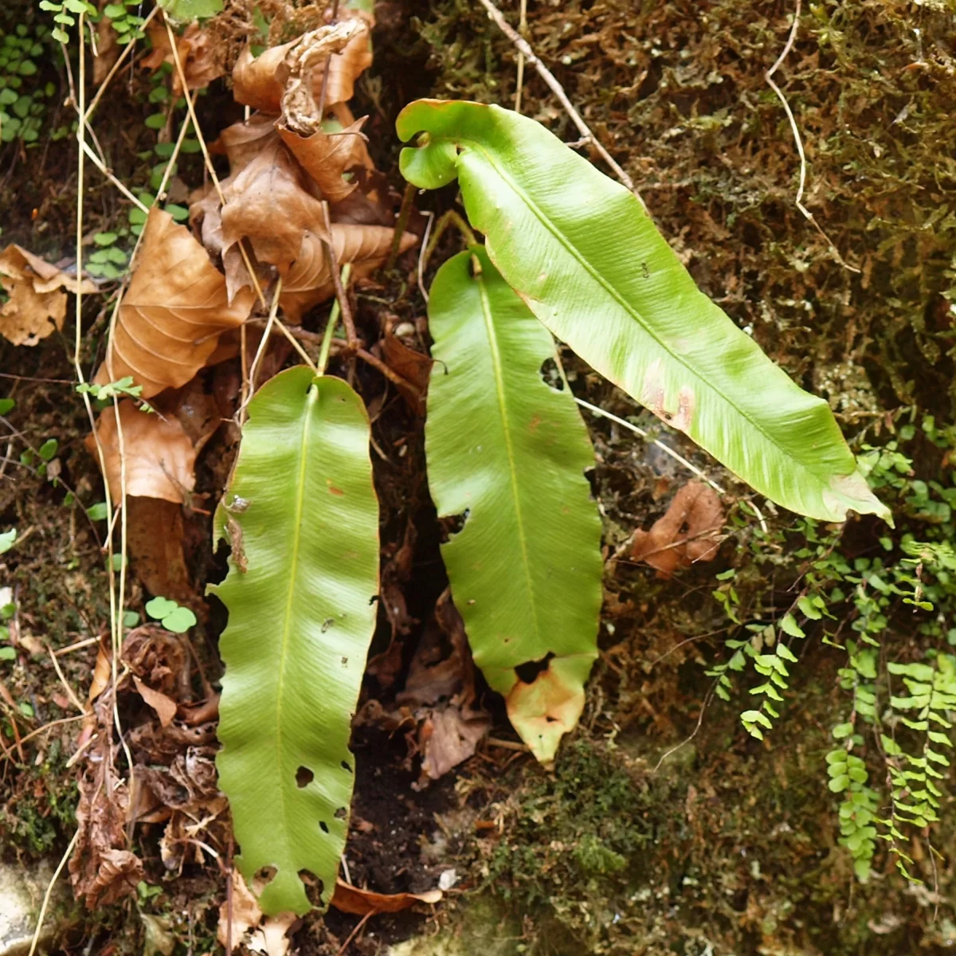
Straight-line distance, the leaf midrib @ (291, 596) to the crumpled dry leaf @ (103, 828): 11.0 centimetres.
The camera depth at the crumpled dry leaf @ (103, 828) is 49.5 centimetres.
Between the surface at (889, 103) and the surface at (691, 409), the lens is nearest to the surface at (691, 409).
The z-distance from the camera to the leaf midrib @ (291, 596) is 48.9 centimetres.
As the crow flies, the surface at (858, 64) to the thin twig @ (205, 151) is 25.3 centimetres.
